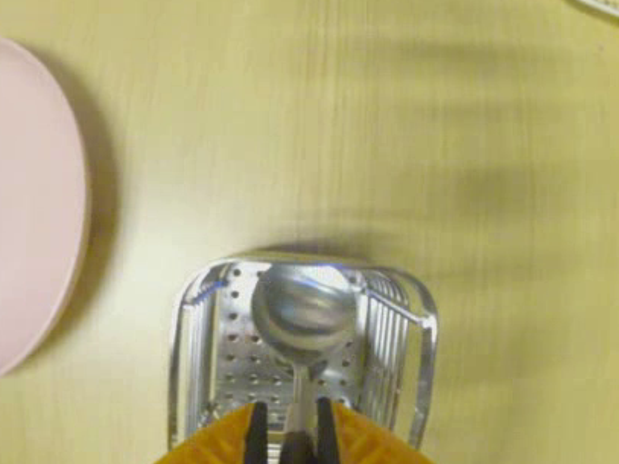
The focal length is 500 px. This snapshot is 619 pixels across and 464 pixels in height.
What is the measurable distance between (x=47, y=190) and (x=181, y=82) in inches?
3.86

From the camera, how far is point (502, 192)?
0.875ft

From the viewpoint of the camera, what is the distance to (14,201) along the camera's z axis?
234mm

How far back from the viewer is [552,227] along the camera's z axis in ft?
0.882

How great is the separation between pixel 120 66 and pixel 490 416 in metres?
0.307

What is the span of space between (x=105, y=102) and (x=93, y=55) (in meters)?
0.036

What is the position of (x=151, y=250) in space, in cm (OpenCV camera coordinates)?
(-8.0, 1.1, 24.4)

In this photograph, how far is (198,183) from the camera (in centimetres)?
25.0

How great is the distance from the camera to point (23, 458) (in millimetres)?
226

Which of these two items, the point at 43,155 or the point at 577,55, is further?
the point at 577,55

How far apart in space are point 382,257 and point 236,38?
0.525ft

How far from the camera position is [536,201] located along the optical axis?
26.9 centimetres

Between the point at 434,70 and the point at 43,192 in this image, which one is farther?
the point at 434,70

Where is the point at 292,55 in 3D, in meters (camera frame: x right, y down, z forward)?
(-0.009, -0.112, 0.261)

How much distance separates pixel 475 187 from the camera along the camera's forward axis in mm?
265

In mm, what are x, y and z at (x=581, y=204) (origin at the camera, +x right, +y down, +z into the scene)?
(167, -18, 273)

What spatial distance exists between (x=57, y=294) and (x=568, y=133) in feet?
1.019

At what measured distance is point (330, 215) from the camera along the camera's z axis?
255 mm

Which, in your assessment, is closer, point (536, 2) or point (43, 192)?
point (43, 192)

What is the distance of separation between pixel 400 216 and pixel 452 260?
0.129ft

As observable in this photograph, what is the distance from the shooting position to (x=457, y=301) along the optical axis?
257 mm
